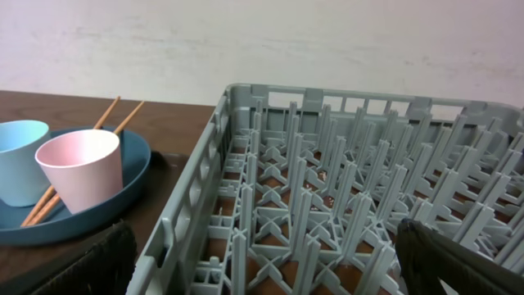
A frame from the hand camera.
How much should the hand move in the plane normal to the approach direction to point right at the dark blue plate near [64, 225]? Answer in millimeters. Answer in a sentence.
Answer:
Aligning the claw with the dark blue plate near [64, 225] in the end effector's frame takes 186 mm to the left and 101 mm down.
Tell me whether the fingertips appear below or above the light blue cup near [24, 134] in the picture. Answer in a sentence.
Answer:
The fingertips appear below the light blue cup near [24, 134] in the picture.
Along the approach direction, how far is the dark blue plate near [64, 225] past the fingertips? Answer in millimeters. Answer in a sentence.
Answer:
In the pointing direction, the distance still to close between the jaws and the dark blue plate near [64, 225] is 123 mm.
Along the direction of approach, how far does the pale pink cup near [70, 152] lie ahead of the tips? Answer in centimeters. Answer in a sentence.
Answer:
The fingertips would draw level with the pale pink cup near [70, 152] after a forward move of 19.4 cm.
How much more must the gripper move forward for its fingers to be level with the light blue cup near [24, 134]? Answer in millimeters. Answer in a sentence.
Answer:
The fingertips would draw level with the light blue cup near [24, 134] after a forward move of 217 mm.
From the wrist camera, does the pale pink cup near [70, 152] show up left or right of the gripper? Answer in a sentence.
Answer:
To grasp the pale pink cup near [70, 152], the jaws have to slide left.
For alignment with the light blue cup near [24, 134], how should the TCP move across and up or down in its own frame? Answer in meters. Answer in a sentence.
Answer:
To line the gripper up with the light blue cup near [24, 134] in its own frame, it should move 0.281 m to the left and 0.047 m down.
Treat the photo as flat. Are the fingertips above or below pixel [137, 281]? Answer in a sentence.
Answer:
In the photo, the fingertips are above pixel [137, 281].
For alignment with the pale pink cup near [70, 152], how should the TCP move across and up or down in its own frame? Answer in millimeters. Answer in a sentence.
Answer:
To center the pale pink cup near [70, 152] on the tool axis, the gripper moves 216 mm to the left and 59 mm down.
